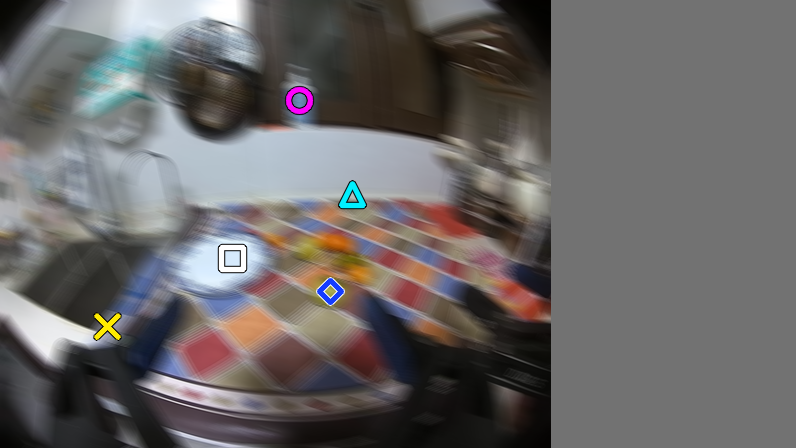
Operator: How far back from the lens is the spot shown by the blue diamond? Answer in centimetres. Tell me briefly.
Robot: It's about 30.0 cm away.
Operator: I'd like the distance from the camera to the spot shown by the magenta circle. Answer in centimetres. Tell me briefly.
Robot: The depth is 49.3 cm.
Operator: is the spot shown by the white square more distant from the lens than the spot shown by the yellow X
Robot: yes
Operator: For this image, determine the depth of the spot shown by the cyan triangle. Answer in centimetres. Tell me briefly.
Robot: Close to 62.0 cm.
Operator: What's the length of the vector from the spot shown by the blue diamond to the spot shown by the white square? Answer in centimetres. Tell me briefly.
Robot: approx 22.8 cm
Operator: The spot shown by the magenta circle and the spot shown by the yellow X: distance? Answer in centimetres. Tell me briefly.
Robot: 69.0 cm or so.
